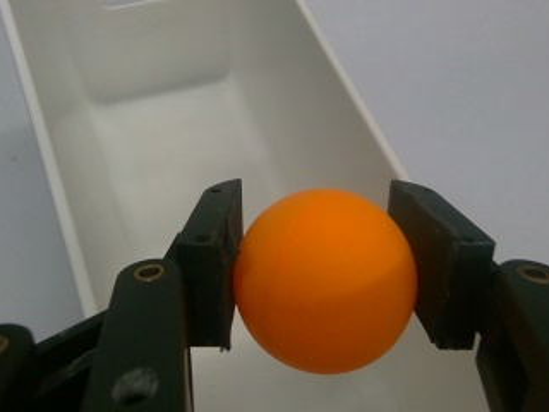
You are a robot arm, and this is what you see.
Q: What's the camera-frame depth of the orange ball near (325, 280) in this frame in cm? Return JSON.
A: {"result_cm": 7.9}
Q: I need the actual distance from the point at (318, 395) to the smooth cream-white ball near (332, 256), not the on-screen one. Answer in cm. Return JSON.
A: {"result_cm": null}
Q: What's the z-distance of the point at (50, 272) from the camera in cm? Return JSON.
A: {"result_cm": 18.9}
